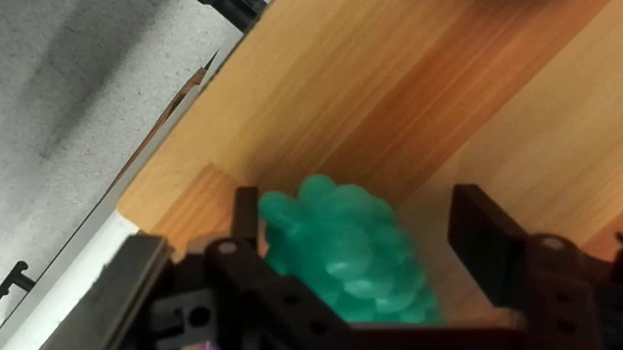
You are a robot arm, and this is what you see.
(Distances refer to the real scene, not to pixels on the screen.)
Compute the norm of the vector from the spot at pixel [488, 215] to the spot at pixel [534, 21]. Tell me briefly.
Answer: They're about 2.5 inches apart.
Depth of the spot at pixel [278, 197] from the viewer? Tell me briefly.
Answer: 6.2 inches or so.
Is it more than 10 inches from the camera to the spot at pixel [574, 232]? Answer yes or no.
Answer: no
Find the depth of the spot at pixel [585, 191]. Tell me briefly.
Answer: Roughly 7.3 inches from the viewpoint.
